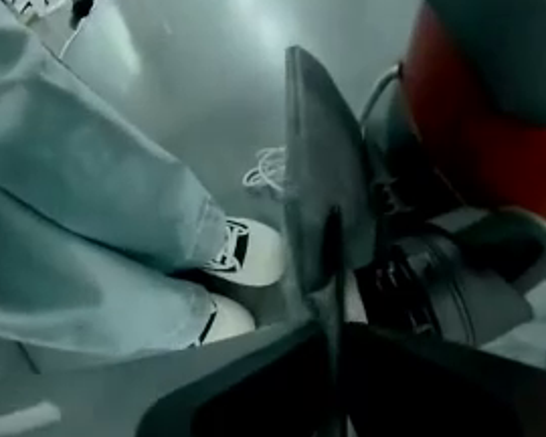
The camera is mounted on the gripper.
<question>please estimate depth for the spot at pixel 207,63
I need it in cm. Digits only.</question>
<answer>90.4</answer>
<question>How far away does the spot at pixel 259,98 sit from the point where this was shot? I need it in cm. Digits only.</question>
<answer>77.5</answer>
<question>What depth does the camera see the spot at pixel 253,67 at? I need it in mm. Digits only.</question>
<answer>830</answer>
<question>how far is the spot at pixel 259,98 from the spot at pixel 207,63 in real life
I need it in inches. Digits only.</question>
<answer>10.9</answer>
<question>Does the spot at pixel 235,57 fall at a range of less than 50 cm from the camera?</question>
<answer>No</answer>
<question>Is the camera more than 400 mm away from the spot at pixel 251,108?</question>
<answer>Yes</answer>
